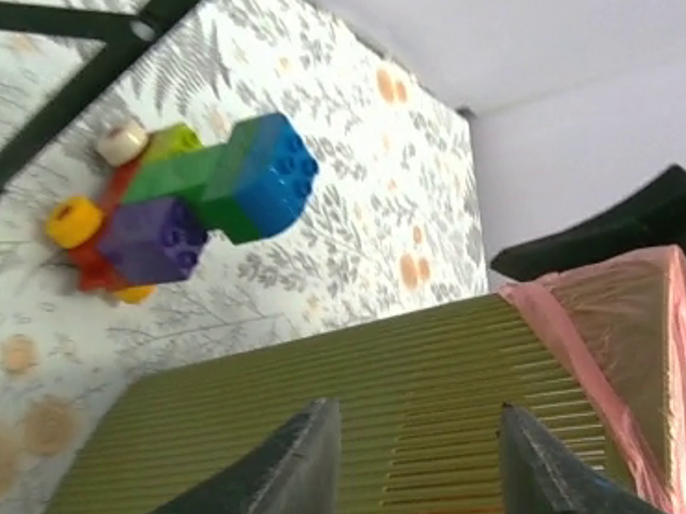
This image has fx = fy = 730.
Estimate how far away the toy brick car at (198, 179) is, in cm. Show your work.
True size ≈ 13.5 cm
Edge pixels: (62, 246), (295, 133)
Size in the image = √((295 - 62)² + (246 - 133)²) = 259 px
Depth = focal length · true size / size in the image = 730 · 13.5 / 259 = 38.1 cm
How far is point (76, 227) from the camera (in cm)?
37.1
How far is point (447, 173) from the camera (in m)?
0.913
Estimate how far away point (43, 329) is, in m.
0.369
